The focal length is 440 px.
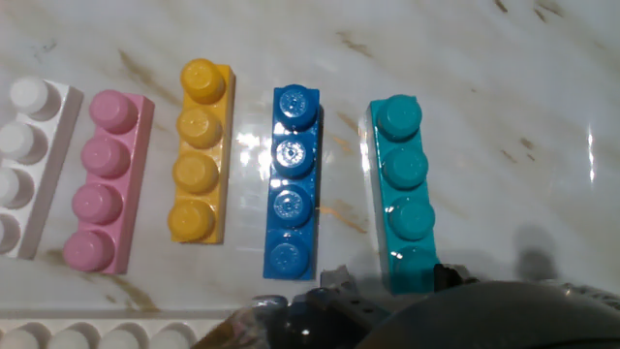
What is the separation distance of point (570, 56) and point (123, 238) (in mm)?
356

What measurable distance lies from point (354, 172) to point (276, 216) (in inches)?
3.27

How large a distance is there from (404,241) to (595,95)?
192 millimetres

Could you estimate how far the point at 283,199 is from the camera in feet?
0.884

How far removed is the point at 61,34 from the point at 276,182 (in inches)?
8.19

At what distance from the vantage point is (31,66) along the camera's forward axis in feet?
1.093

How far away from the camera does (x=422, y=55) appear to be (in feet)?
1.098

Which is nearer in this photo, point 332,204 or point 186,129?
point 186,129

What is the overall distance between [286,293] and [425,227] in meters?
0.116

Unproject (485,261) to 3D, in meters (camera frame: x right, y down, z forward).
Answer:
(0.124, 0.061, 0.321)

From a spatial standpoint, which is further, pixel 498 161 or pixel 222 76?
pixel 498 161

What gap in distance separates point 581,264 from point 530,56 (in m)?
0.159

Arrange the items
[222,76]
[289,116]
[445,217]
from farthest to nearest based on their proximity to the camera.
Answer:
[445,217] → [222,76] → [289,116]

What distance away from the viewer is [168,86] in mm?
332

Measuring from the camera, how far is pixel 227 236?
12.70 inches

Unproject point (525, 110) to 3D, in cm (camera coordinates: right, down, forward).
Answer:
(15.7, -5.1, 33.1)

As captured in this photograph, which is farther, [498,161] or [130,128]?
[498,161]

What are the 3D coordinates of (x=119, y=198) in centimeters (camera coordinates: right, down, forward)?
(-13.4, 1.4, 30.0)

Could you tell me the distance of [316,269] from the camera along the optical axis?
0.320 metres

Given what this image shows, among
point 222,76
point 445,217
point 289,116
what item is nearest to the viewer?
point 289,116

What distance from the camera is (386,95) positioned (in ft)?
1.089

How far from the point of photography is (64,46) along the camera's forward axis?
0.334 m

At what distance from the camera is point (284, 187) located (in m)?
0.276
